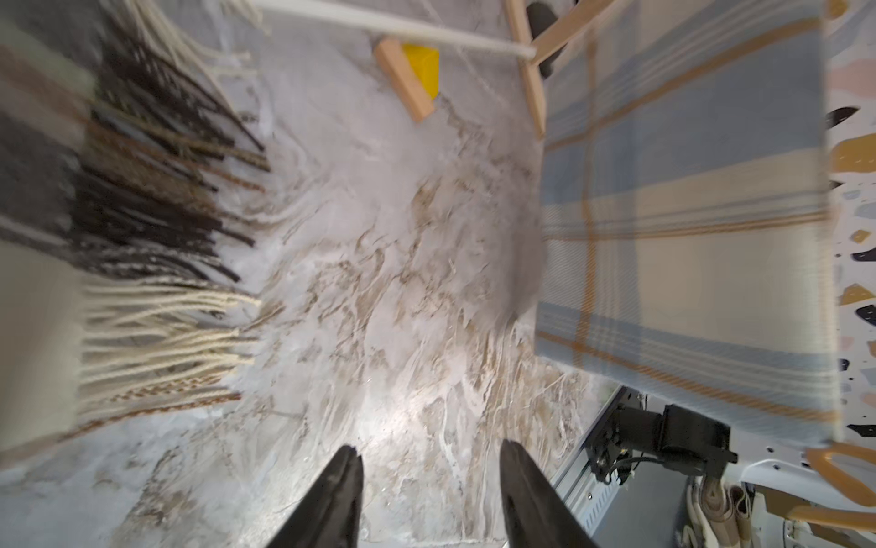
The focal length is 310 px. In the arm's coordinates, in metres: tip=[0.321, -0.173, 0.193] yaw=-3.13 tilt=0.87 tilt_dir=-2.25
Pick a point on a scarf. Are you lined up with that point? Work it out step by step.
Scarf: pixel (682, 238)
Going straight down, the gripper lands at: (297, 388)
Offset right in the picture ≈ 0.187 m
Offset up in the picture ≈ 0.095 m
Picture right, in the arm's axes = (cos(yaw), sin(yaw)) = (cos(-3.13), sin(-3.13)) = (-1.000, -0.012)
Picture up, in the arm's axes = (-sin(yaw), cos(yaw)) = (0.012, -1.000)
Move = offset right * picture right + offset up * picture up = 0.187 * (-1.000, -0.012) + 0.095 * (0.012, -1.000) = (-0.186, -0.097) m
Goal = tip + move = (0.321, -0.173) + (-0.186, -0.097) = (0.135, -0.270) m
Distance to move = sqrt((-0.186)^2 + (-0.097)^2) = 0.210 m
Lined up (within 0.02 m)? 0.210 >= 0.02, so no
